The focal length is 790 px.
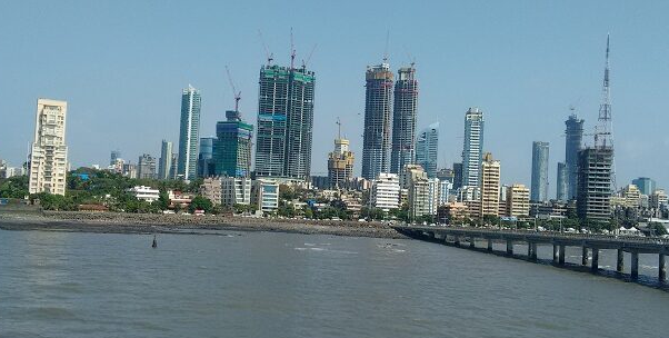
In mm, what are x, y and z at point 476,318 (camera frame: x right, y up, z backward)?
(6440, -6798, -35651)

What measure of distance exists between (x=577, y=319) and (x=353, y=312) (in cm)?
1122

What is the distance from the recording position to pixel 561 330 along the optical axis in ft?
110

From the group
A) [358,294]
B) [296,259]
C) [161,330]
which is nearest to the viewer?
[161,330]

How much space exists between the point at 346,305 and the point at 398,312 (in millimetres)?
2992

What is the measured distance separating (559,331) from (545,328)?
2.98ft

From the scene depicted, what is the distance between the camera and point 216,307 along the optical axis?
1379 inches

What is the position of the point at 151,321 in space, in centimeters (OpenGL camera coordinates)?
(-700, -586, -3022)

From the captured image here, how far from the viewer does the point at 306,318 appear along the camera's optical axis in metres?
32.9

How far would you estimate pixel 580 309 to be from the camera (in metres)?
42.4

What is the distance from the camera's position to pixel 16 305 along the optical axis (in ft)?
107

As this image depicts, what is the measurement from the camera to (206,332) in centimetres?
2838

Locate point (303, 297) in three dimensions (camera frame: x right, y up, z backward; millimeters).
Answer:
(-1562, -6569, -40221)

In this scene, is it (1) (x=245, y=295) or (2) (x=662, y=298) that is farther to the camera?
(2) (x=662, y=298)

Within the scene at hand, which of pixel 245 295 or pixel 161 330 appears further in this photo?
pixel 245 295

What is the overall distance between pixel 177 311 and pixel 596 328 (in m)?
18.5

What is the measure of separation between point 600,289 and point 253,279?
83.3 ft

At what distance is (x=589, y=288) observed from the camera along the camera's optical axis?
56730mm

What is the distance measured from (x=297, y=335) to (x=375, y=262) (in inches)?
1672

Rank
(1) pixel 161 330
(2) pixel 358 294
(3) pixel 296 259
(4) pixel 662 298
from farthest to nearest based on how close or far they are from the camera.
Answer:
(3) pixel 296 259 > (4) pixel 662 298 > (2) pixel 358 294 > (1) pixel 161 330

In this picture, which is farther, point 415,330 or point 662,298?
point 662,298

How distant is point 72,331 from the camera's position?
27.4m

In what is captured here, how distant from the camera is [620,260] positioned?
76457mm
